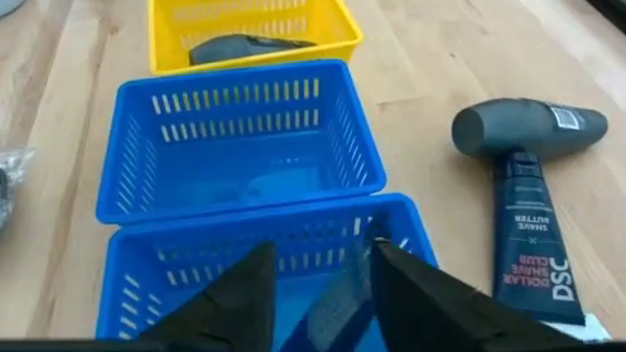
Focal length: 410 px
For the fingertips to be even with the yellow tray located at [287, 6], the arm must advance 0.30 metres.
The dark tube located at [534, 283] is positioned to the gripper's right.
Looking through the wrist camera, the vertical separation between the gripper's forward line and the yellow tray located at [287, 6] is 0.08 metres up.
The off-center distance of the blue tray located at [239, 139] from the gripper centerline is 0.04 metres to the left.
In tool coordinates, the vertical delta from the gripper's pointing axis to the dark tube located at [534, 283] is 0.07 metres down.
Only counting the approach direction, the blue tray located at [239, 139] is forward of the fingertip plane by 0.21 metres.
